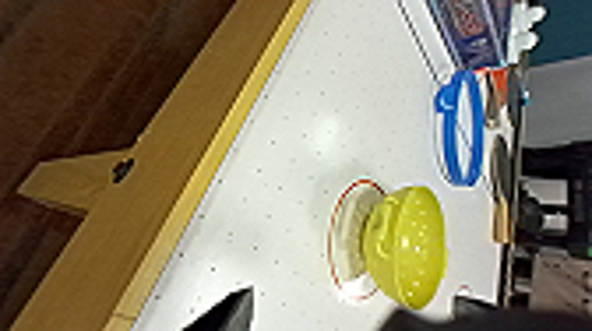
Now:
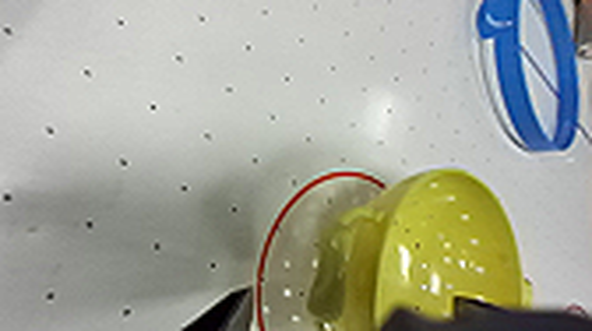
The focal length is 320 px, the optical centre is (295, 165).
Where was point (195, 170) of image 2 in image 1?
[314, 169]
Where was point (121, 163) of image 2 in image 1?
[289, 161]
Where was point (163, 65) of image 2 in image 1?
[308, 116]
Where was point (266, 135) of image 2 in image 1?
[339, 156]
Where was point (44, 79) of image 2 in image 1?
[272, 119]
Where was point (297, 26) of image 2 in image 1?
[356, 100]
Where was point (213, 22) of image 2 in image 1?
[326, 96]
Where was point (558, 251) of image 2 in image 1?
[460, 249]
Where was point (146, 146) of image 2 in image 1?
[300, 155]
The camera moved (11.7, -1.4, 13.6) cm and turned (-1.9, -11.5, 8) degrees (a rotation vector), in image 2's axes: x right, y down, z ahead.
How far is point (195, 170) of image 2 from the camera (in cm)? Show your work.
Match in image 1: (314, 169)
Lens distortion: small
Without the rotation = (314, 169) rotated by (1.9, 11.5, -8) degrees = (380, 151)
Parallax in x = 380 − 195 = 185 px
Pixels from centre = 380 − 295 = 85 px
Depth = (focal length × move right − pixels from centre × move ahead) ÷ parallax = (320 × 11.7 − 85 × 13.6) ÷ 185 = (3744 − 1156) ÷ 185 = 2588 ÷ 185 = 14.0 cm
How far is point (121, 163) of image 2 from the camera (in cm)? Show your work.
Match in image 1: (289, 161)
Lens distortion: small
Without the rotation = (289, 161) rotated by (1.9, 11.5, -8) degrees = (352, 147)
Parallax in x = 352 − 121 = 231 px
Pixels from centre = 352 − 295 = 57 px
Depth = (focal length × move right − pixels from centre × move ahead) ÷ parallax = (320 × 11.7 − 57 × 13.6) ÷ 231 = (3744 − 775.2) ÷ 231 = 2968.8 ÷ 231 = 12.9 cm
